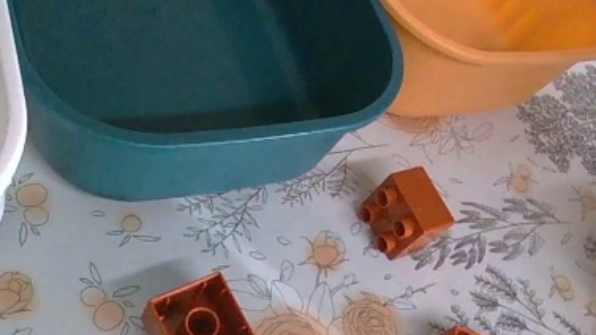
<question>Can you confirm whether the brown-orange lego at pixel [407, 215] is narrower than 0.017 m? (yes/no)</question>
<answer>no</answer>
<question>For the brown-orange lego at pixel [407, 215] to end up horizontally centred in the image, which way sideways does it need to move?</question>
<answer>left</answer>
